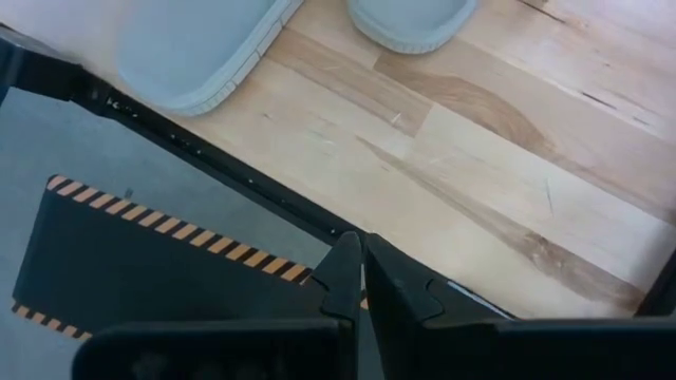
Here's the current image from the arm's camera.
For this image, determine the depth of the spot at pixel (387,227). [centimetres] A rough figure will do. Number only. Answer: 23
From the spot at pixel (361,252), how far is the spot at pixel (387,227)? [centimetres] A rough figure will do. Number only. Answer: 14
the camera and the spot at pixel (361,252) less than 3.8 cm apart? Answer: no
